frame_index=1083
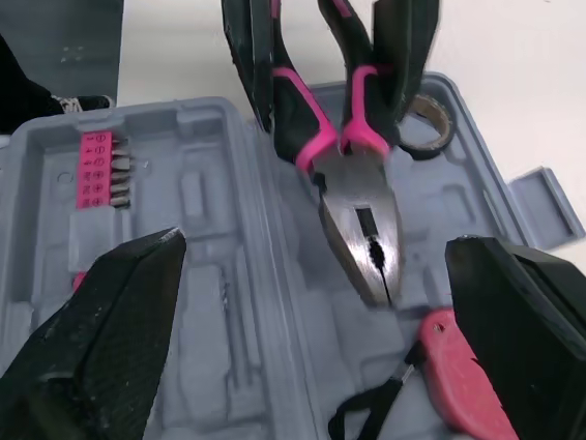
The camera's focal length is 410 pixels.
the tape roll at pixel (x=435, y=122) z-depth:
23.3 centimetres
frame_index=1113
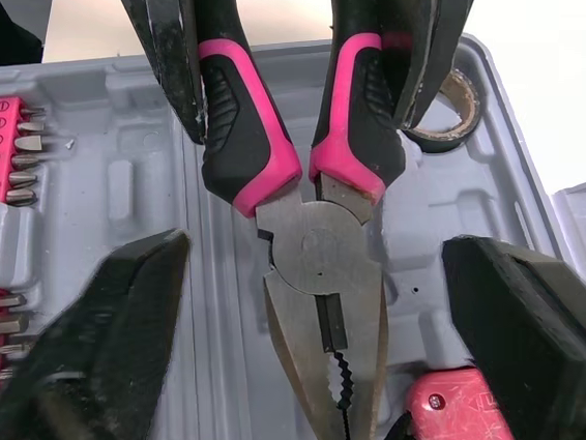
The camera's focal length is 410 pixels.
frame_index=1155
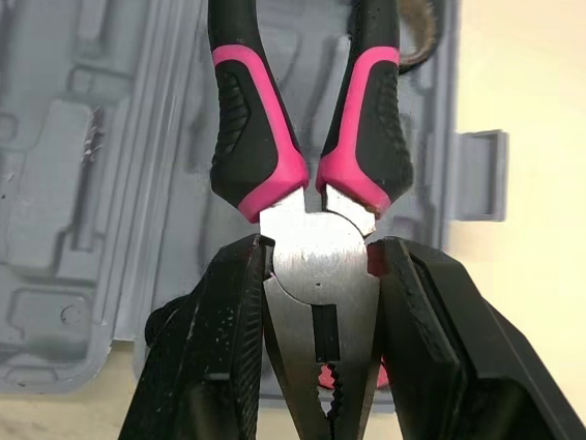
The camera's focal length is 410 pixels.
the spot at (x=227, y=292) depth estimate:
6.8 centimetres
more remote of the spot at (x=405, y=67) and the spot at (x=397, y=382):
the spot at (x=405, y=67)
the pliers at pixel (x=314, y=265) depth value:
8.4 centimetres
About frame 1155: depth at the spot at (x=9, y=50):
15.7 centimetres
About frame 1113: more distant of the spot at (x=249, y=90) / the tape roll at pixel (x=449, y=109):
the tape roll at pixel (x=449, y=109)
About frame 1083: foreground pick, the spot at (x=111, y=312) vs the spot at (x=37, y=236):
the spot at (x=111, y=312)
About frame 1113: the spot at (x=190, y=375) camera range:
12.6 centimetres
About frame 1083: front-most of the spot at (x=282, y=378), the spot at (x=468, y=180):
the spot at (x=282, y=378)
